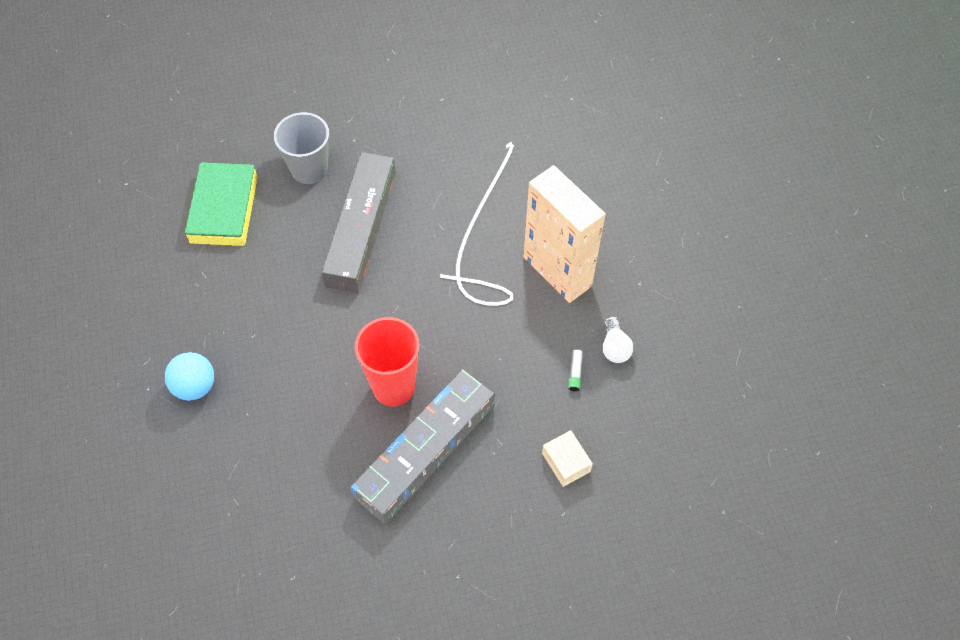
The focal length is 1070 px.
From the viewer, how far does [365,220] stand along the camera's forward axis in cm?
136.5

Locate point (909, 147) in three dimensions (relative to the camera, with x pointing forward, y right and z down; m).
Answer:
(1.471, 0.591, -0.237)

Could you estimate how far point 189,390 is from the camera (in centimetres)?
124.7

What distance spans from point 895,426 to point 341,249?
706 millimetres

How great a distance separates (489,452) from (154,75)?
0.745 meters

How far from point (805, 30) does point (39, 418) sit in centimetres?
117.9

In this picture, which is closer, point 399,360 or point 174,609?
point 174,609

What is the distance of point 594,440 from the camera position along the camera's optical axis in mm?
1264

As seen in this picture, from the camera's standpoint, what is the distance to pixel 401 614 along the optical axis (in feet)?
3.825

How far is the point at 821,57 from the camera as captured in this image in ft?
5.077

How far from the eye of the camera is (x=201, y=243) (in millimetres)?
1389

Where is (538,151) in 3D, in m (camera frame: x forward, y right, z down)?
(1.465, 0.080, -0.231)

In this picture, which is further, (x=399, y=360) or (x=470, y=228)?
(x=470, y=228)

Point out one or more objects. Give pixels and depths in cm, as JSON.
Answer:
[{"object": "box", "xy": [359, 223], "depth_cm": 136.3}]

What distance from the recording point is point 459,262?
137.6 centimetres

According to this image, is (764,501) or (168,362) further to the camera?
(168,362)

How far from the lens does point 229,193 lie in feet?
4.587

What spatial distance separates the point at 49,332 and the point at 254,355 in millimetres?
260
